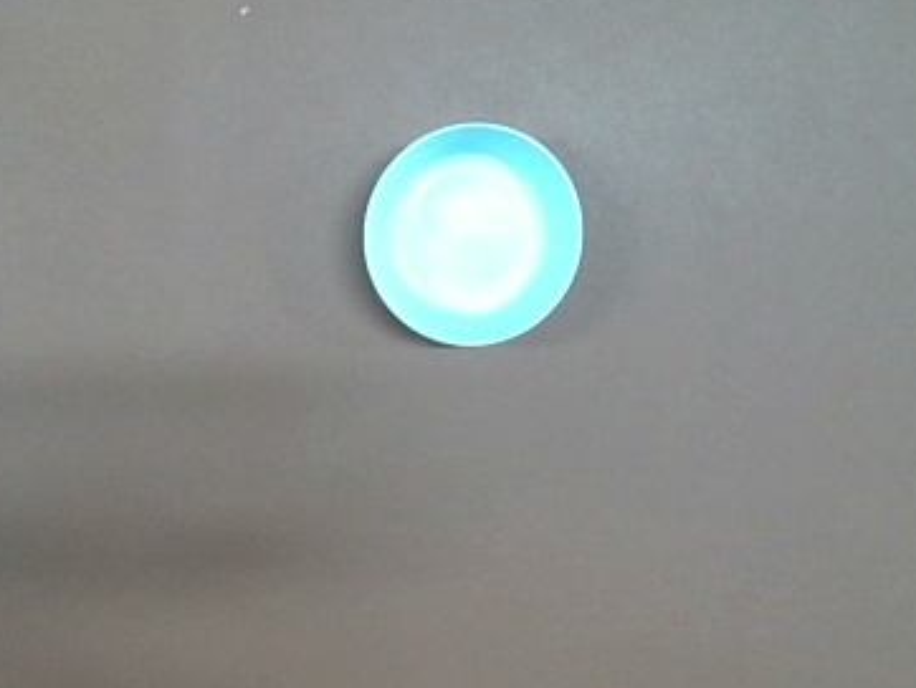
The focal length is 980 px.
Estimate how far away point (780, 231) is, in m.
0.568
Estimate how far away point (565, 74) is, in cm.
55.3
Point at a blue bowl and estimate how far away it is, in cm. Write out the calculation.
Location: (474, 221)
Edges: (473, 125), (473, 345)
Size in pixels = 345 - 125 = 220 px
Actual size ≈ 12.2 cm
Depth = focal length × actual size / size in pixels = 980 × 12.2 / 220 = 54.3 cm
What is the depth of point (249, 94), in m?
0.561
